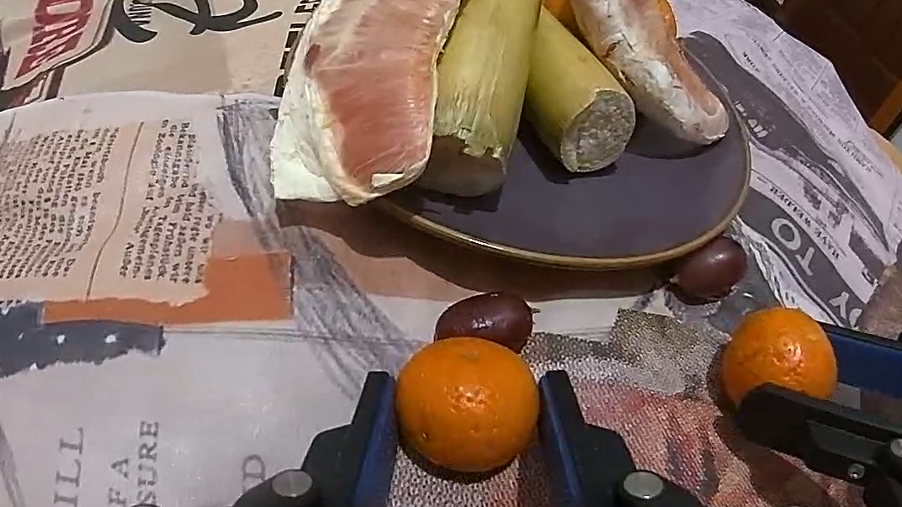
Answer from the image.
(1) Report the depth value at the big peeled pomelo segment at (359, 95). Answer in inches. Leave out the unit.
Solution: 5.4
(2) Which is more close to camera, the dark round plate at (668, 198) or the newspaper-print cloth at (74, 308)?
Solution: newspaper-print cloth
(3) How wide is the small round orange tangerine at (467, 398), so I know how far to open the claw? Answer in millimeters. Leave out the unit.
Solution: 31
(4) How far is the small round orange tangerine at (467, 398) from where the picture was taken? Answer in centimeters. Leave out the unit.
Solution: 10.6
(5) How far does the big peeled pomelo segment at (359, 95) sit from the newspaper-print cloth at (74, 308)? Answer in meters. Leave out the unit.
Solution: 0.103
